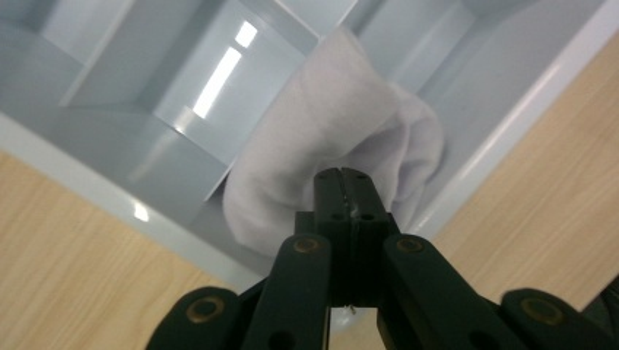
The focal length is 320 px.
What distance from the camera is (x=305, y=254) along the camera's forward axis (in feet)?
0.223

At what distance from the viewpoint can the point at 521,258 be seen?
0.206 metres

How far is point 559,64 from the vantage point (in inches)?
3.77

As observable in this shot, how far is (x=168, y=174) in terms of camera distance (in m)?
0.121

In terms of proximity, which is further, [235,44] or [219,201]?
[235,44]

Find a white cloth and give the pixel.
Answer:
(329,146)

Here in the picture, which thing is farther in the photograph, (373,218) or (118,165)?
(118,165)

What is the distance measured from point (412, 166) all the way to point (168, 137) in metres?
0.113

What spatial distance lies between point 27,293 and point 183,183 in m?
0.145

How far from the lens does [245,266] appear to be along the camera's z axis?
0.104 m

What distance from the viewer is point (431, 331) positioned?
49 mm

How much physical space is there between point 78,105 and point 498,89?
5.98 inches

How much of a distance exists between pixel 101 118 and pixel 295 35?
0.086 meters

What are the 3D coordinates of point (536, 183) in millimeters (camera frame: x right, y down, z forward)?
(141, 5, 194)

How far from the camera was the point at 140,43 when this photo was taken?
0.415ft

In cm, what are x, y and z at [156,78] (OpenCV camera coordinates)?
(-7.6, -4.9, 15.9)

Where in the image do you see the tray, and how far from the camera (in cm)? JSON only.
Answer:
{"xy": [110, 153], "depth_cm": 10.5}

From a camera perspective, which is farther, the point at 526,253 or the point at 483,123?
the point at 526,253

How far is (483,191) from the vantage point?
19.2 cm
